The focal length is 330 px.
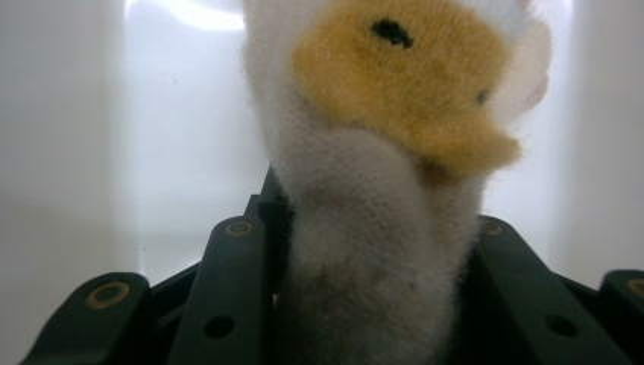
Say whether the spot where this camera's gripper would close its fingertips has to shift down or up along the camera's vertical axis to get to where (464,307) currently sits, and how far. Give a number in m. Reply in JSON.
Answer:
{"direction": "down", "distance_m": 0.024}

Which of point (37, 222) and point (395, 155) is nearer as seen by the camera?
point (395, 155)

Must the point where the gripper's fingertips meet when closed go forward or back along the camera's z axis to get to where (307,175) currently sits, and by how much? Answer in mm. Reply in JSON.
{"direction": "back", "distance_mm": 46}

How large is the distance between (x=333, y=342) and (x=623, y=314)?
53 mm

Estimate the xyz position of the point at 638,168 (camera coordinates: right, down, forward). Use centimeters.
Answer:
(14.2, -0.7, 14.7)

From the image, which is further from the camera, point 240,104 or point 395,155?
point 240,104

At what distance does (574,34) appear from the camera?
5.51 inches

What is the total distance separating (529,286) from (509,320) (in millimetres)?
10

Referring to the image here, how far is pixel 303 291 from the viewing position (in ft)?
0.228

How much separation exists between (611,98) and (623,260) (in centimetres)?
7.4

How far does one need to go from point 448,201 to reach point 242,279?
43 mm

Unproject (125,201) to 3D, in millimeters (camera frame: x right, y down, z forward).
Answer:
(-77, 7, 128)

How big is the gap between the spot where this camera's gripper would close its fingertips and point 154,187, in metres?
0.078

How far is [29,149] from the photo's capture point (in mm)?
121

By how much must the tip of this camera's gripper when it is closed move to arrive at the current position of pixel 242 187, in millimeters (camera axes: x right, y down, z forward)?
(-42, 0, 20)

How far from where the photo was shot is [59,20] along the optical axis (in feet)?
0.384

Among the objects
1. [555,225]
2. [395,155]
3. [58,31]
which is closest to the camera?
[395,155]

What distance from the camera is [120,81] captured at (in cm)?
12.4

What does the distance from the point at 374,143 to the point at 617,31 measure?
15.3 cm

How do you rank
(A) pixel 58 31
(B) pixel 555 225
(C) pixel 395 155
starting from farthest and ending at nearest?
(B) pixel 555 225, (A) pixel 58 31, (C) pixel 395 155

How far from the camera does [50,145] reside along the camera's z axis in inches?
4.81

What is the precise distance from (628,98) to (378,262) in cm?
15.7

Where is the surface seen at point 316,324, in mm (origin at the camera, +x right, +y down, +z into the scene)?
(-1, 29, 67)

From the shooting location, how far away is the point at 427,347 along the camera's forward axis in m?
0.064

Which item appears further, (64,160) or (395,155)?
(64,160)

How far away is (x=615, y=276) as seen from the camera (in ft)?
0.210

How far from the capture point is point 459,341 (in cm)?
6.7
